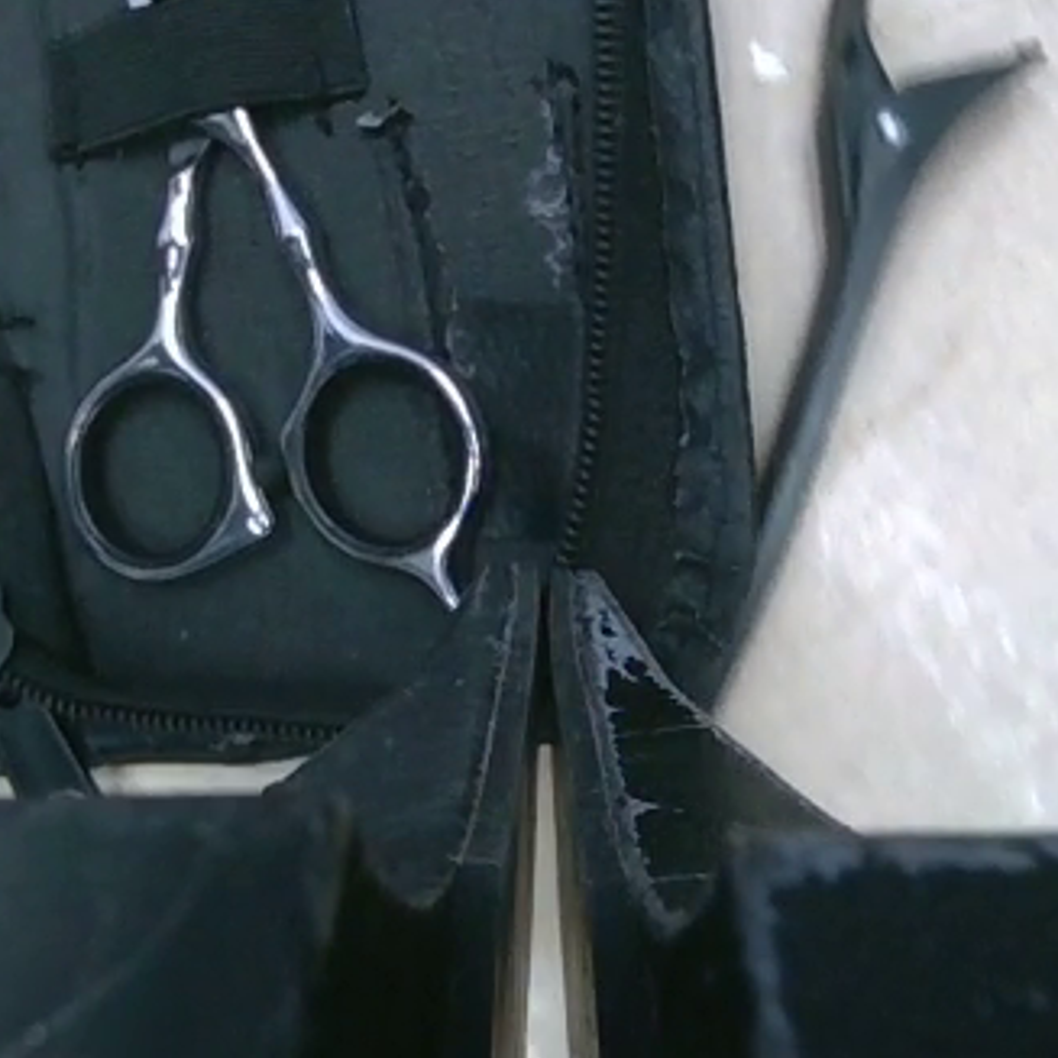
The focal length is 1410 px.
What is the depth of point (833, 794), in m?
0.171
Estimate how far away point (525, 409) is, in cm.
16.8
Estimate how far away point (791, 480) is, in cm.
17.3
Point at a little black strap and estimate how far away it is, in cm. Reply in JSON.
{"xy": [211, 63], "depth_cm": 17.2}
